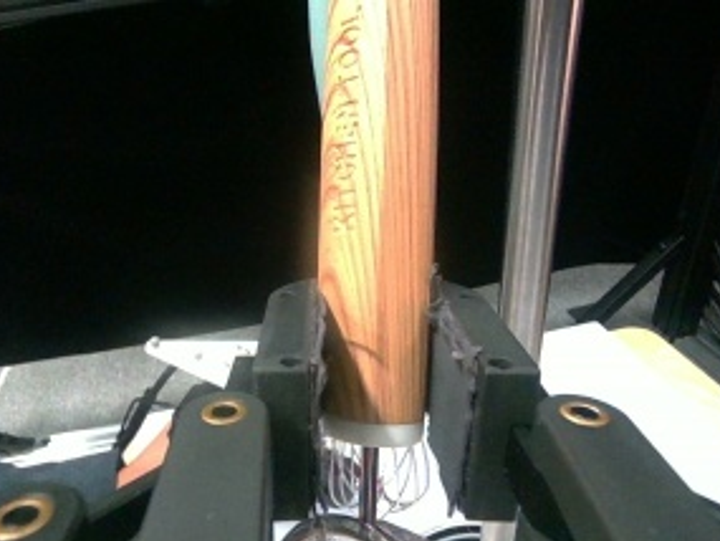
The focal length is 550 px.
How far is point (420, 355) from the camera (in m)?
0.099
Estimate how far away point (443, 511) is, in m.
0.422
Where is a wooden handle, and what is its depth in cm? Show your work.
Position in the image: (380, 97)
Opposite edges: (322, 221), (433, 224)
Span in the image = √((433 - 322)² + (224 - 221)²) = 111 px
Real span ≈ 2.0 cm
Distance from the camera = focal length · real span / span in the image = 550 · 2.0 / 111 = 9.9 cm
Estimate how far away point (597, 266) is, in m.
1.639
